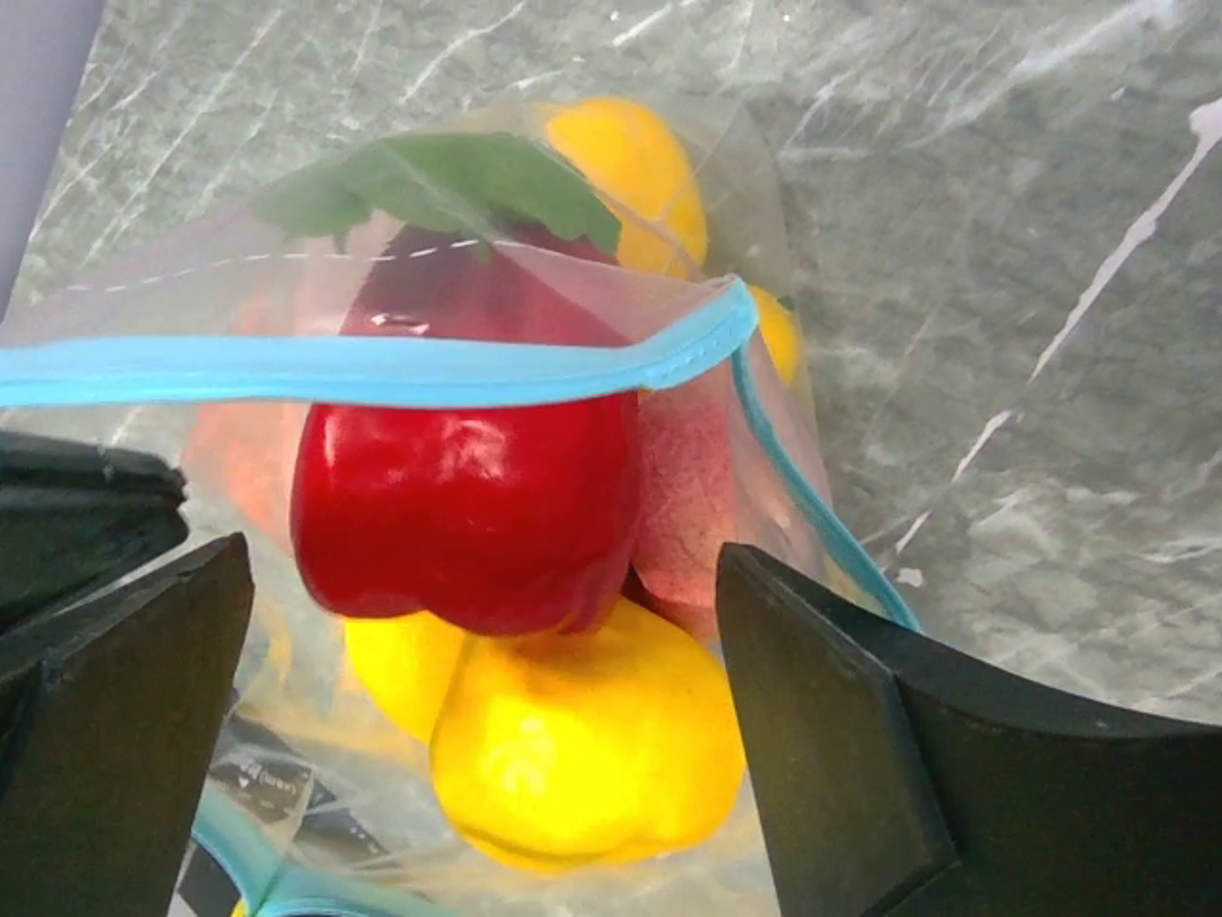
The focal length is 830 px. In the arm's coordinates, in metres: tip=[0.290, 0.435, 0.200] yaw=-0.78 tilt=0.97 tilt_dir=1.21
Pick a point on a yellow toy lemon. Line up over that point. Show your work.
Yellow toy lemon: at (611, 134)
Where the gripper would land: (485, 558)
Offset right in the image ≈ -0.023 m (measured in the arm's xy plane; from this camera angle, the point appears right of the landing spot)
Offset up in the image ≈ 0.113 m
Image right, in the arm's axes = (cos(yaw), sin(yaw)) = (cos(-0.78), sin(-0.78)) = (0.711, -0.703)
Image up, in the arm's axes = (-sin(yaw), cos(yaw)) = (0.703, 0.711)
Move = offset right × image right + offset up × image up = -0.023 × (0.711, -0.703) + 0.113 × (0.703, 0.711) = (0.063, 0.097) m
Target = tip + move = (0.290, 0.435) + (0.063, 0.097) = (0.353, 0.532) m
Distance to move = √(0.063² + 0.097²) = 0.116 m
Lined up before the move (within 0.02 m)? 0.116 ≥ 0.02, so no
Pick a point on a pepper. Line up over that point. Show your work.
Pepper: at (459, 507)
Where the gripper would land: (485, 558)
Offset right in the image ≈ -0.002 m
Offset up in the image ≈ 0.009 m
Image right, in the arm's axes = (cos(yaw), sin(yaw)) = (cos(-0.78), sin(-0.78)) = (0.711, -0.703)
Image up, in the arm's axes = (-sin(yaw), cos(yaw)) = (0.703, 0.711)
Move = offset right × image right + offset up × image up = -0.002 × (0.711, -0.703) + 0.009 × (0.703, 0.711) = (0.005, 0.008) m
Target = tip + move = (0.290, 0.435) + (0.005, 0.008) = (0.295, 0.443) m
Distance to move = √(0.005² + 0.008²) = 0.009 m
Lined up before the move (within 0.02 m)? 0.009 < 0.02, so yes
